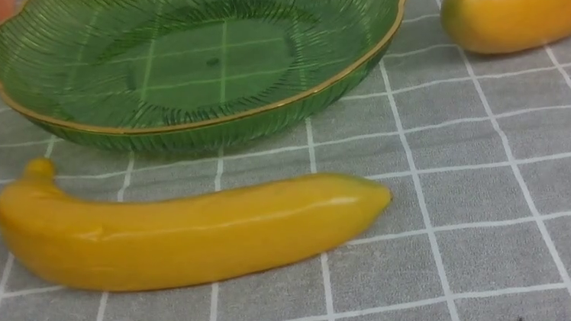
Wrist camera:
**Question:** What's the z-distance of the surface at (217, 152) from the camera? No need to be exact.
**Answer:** roughly 377 mm

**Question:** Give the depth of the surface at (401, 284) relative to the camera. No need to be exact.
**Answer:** roughly 283 mm

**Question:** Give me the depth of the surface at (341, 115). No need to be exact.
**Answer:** roughly 386 mm

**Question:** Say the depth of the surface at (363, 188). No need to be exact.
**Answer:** roughly 298 mm

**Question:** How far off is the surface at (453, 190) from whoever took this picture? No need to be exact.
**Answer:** roughly 323 mm

